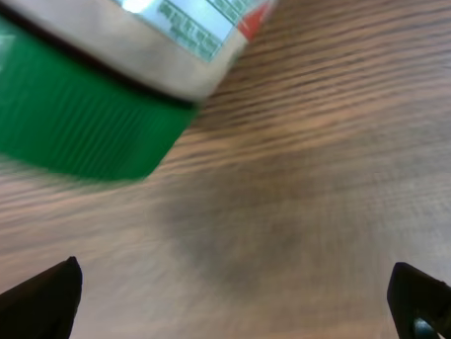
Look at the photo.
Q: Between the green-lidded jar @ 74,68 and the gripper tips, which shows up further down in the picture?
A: the gripper tips
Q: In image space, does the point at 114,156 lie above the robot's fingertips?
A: yes
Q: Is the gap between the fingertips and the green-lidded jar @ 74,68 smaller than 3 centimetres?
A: no
